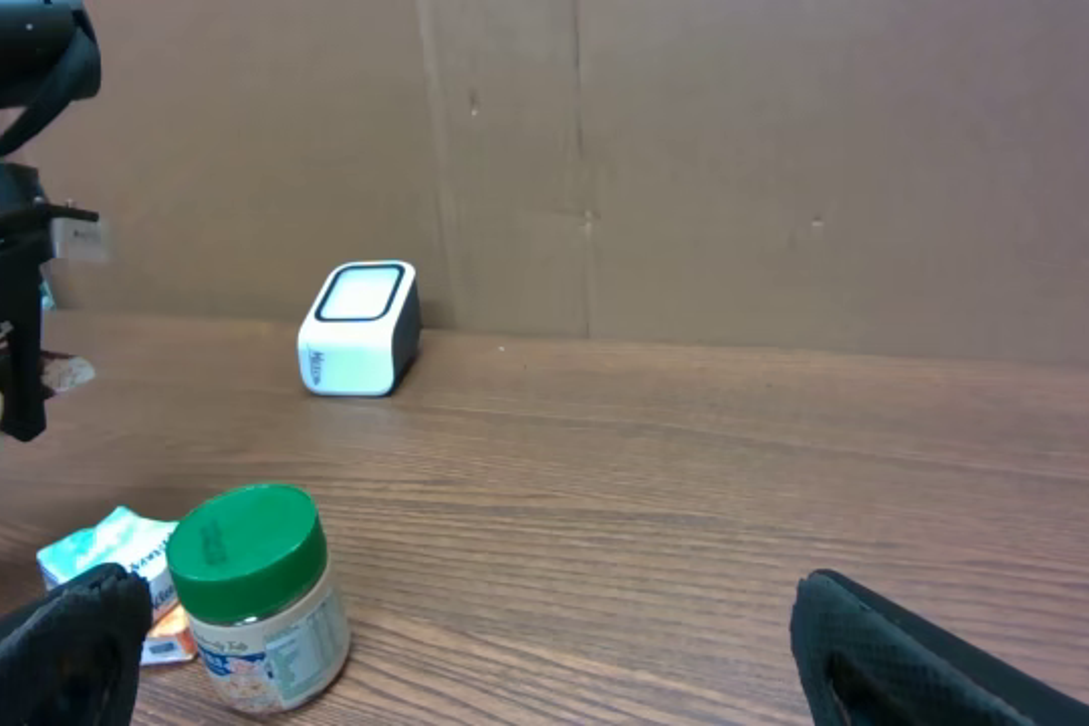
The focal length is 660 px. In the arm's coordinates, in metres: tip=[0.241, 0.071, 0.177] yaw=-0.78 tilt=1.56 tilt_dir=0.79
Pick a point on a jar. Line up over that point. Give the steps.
Jar: pixel (249, 557)
Spot straight below the gripper: below the image
Gap right in the image ≈ -0.107 m
Gap up in the image ≈ 0.137 m
Image right, in the arm's axes = (cos(yaw), sin(yaw)) = (cos(-0.78), sin(-0.78)) = (0.711, -0.703)
Image up, in the arm's axes = (-sin(yaw), cos(yaw)) = (0.703, 0.711)
Move = gap right × image right + gap up × image up = -0.107 × (0.711, -0.703) + 0.137 × (0.703, 0.711) = (0.020, 0.173) m
New position = tip + move = (0.241, 0.071) + (0.020, 0.173) = (0.261, 0.244) m
Length of the move = √(0.020² + 0.173²) = 0.174 m
Lined up to begin with (within 0.02 m)? 0.174 ≥ 0.02, so no
